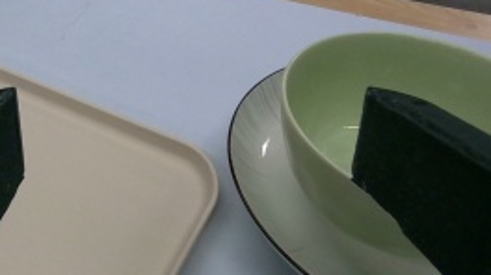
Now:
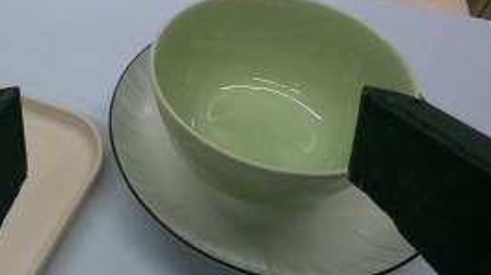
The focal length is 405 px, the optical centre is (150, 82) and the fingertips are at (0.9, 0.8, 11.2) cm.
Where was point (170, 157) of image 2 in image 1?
[288, 195]
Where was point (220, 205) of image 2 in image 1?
[347, 252]
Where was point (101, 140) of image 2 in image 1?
[216, 173]
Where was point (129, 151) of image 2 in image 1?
[248, 186]
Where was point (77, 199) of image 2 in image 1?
[195, 231]
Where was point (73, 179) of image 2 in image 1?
[188, 210]
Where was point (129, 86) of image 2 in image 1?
[243, 121]
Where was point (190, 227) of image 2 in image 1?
[317, 271]
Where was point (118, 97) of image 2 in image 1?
[234, 131]
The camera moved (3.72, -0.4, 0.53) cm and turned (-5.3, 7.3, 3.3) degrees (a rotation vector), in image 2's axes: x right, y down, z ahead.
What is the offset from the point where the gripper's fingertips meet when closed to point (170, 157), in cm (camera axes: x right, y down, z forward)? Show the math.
Match in image 1: (288, 195)
Lens distortion: small
Without the rotation = (288, 195) rotated by (5.3, -7.3, -3.3) degrees = (235, 146)
Shift in x = 235 − 170 = 65 px
Pixels from centre = 235 − 150 = 85 px
Depth = (focal length × move right − pixels from centre × move ahead) / shift = (405 × 3.72 − 85 × 0.53) / 65 = (1506.6 − 45.05) / 65 = 1461.55 / 65 = 22.5 cm
Right of the camera = (x − centre x) × depth / focal length = (170 − 150) × 22.5 / 405 = 1.1 cm
Down from the camera = (y − centre y) × depth / focal length = (157 − 82) × 22.5 / 405 = 4.2 cm
From the fingertips = (right, down, depth) − fingertips = (1.1, 4.2, 22.5) − (0.9, 0.8, 11.2) = (0.2, 3.4, 11.3) cm
Between the fingers? no
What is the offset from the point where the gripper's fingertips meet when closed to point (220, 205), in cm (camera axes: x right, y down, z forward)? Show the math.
Match in image 1: (347, 252)
Lens distortion: small
Without the rotation = (347, 252) rotated by (5.3, -7.3, -3.3) degrees = (289, 193)
Shift in x = 289 − 220 = 69 px
Pixels from centre = 289 − 150 = 139 px
Depth = (focal length × move right − pixels from centre × move ahead) / shift = (405 × 3.72 − 139 × 0.53) / 69 = (1506.6 − 73.67) / 69 = 1432.93 / 69 = 20.8 cm
Right of the camera = (x − centre x) × depth / focal length = (220 − 150) × 20.8 / 405 = 3.6 cm
Down from the camera = (y − centre y) × depth / focal length = (205 − 82) × 20.8 / 405 = 6.3 cm
From the fingertips = (right, down, depth) − fingertips = (3.6, 6.3, 20.8) − (0.9, 0.8, 11.2) = (2.7, 5.5, 9.6) cm
Between the fingers? no
